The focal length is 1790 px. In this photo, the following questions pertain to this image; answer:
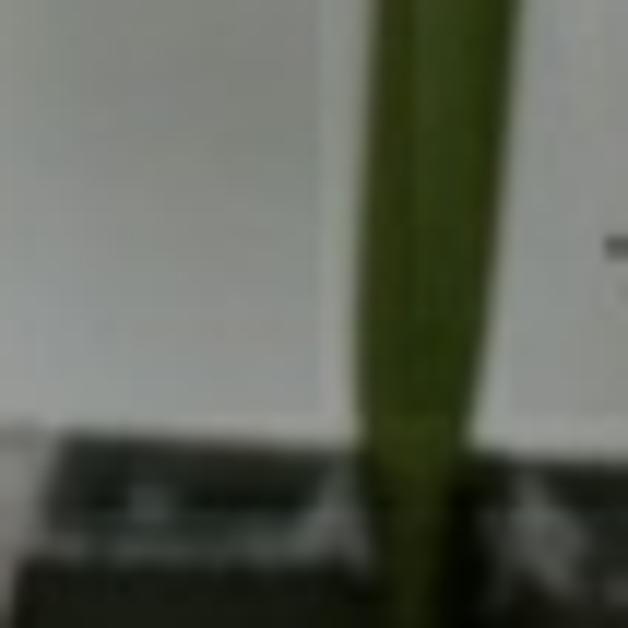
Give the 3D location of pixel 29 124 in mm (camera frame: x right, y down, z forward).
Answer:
(-42, -28, 268)

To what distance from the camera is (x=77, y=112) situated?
0.267m

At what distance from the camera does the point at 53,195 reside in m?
0.273

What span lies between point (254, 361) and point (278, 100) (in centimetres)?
4.3

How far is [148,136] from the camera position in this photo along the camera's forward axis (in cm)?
26.9

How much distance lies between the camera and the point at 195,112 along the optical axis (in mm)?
268

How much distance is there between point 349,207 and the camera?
0.274 m

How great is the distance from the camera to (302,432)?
289 mm

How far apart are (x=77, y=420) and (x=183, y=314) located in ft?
0.083

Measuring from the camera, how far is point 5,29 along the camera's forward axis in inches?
10.32

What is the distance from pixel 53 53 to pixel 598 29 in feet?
0.262

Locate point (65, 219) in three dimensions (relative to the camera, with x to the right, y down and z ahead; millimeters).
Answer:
(-38, -14, 274)

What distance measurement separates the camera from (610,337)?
0.282 meters
